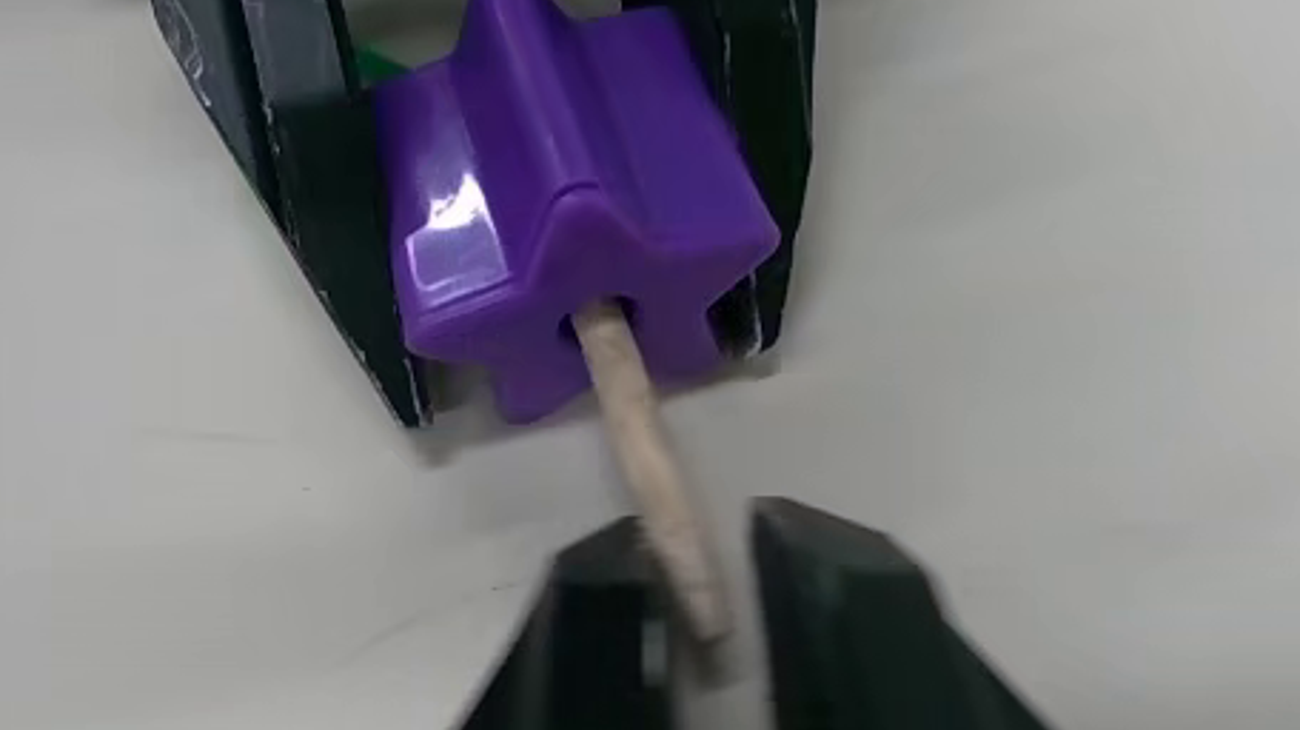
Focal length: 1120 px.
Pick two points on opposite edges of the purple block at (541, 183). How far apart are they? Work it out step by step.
Physical size ≈ 3.2 cm
Endpoints: (392, 223), (732, 133)
Size in pixels = sqrt((732 - 392)^2 + (223 - 133)^2) = 352 px
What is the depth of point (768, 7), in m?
0.105
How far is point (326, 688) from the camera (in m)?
0.100
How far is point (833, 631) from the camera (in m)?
0.075
